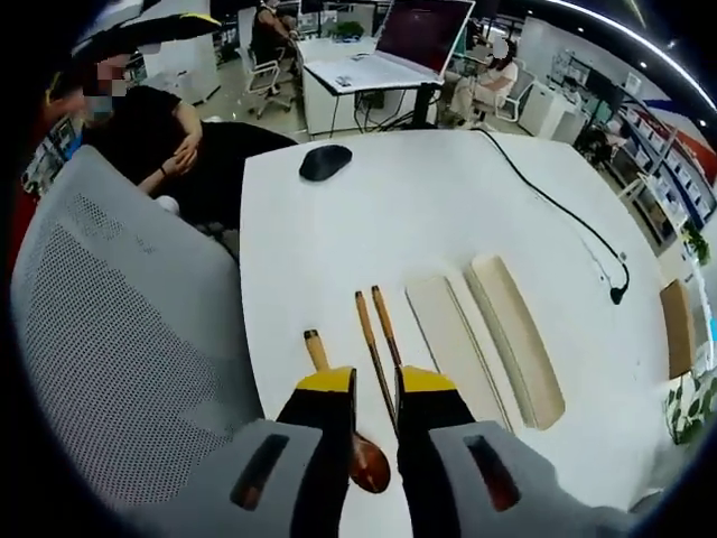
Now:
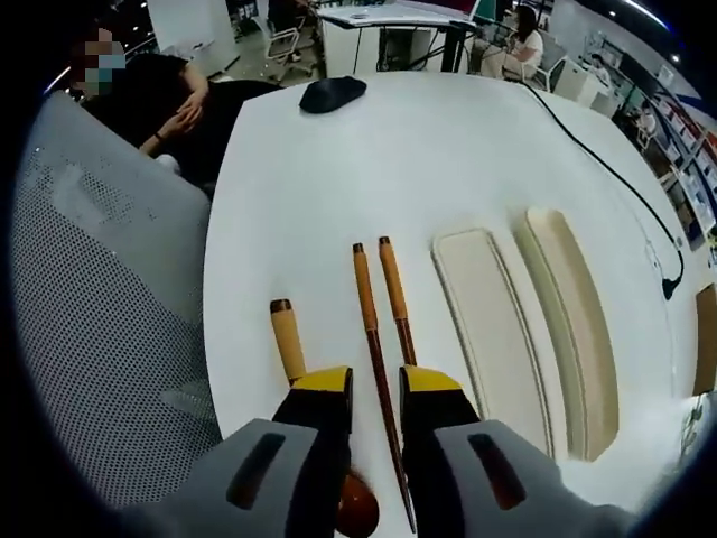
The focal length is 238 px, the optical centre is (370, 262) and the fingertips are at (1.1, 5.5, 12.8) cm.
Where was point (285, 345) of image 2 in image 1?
[318, 363]
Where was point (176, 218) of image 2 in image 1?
[200, 266]
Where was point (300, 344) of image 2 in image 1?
[327, 361]
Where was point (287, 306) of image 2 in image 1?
[314, 334]
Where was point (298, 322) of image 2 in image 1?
[323, 345]
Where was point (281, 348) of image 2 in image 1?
[316, 364]
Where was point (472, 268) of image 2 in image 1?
[433, 302]
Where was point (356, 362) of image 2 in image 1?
[361, 370]
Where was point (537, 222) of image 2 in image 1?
[479, 266]
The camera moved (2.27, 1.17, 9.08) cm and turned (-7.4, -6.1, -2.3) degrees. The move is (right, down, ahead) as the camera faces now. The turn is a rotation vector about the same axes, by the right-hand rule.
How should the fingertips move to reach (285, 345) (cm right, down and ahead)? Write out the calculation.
Match in image 1: (318, 363)
Lens distortion: small
Corrected for the turn = (318, 363) rotated by (7.4, 6.1, 2.3) degrees = (343, 325)
Parallax in x = 343 − 285 = 58 px
Pixels from centre = 343 − 370 = -27 px
Depth = (focal length × move right − pixels from centre × move ahead) / parallax = (238 × 2.27 − (-27) × 9.08) / 58 = (540.26 − (-245.16)) / 58 = 785.42 / 58 = 13.5 cm
Right of the camera ≈ -5.4 cm
Down from the camera ≈ 5.2 cm
From the fingertips = (right, down, depth) − fingertips = (-5.4, 5.2, 13.5) − (1.1, 5.5, 12.8) = (-6.5, -0.3, 0.7) cm
Would the fingertips close on that exact spot? no
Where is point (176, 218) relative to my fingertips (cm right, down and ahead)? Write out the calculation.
Match in image 1: (200, 266)
Lens distortion: too large to triangulate
Depth by eye ≈ 17.5 cm
Right of the camera ≈ -19.4 cm
Down from the camera ≈ -4.4 cm
From the fingertips = (right, down, depth) − fingertips = (-19.4, -4.4, 17.5) − (1.1, 5.5, 12.8) = (-20.5, -9.9, 4.7) cm
Would the fingertips close on that exact spot? no
